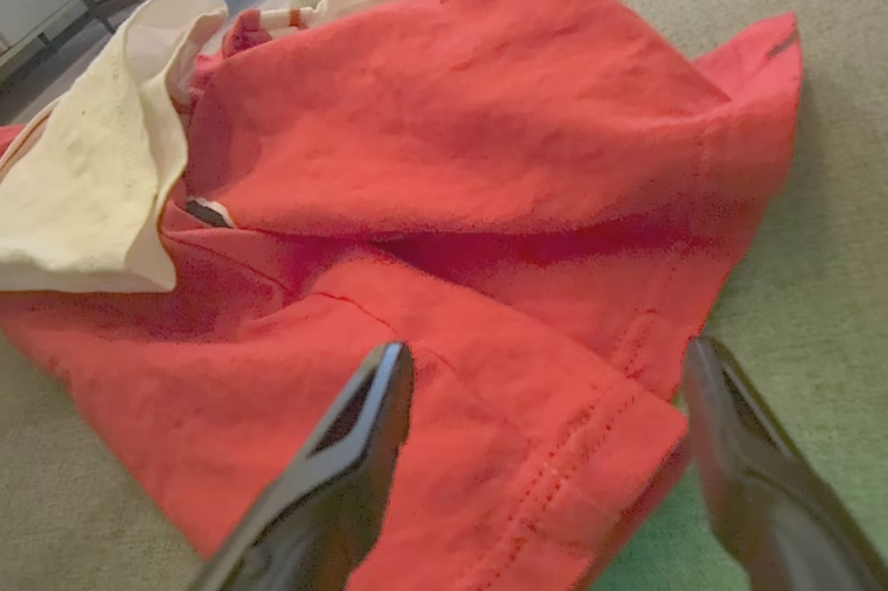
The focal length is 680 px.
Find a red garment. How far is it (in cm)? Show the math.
Pixel: (495, 181)
Endpoints: (193, 542), (654, 33)
Size in pixels = √((654 - 193)² + (542 - 33)²) = 687 px
Real size ≈ 15.9 cm
Depth = focal length × real size / size in pixels = 680 × 15.9 / 687 = 15.7 cm
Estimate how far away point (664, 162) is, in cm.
13.3
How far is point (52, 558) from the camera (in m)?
0.185
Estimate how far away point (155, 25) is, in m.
0.228
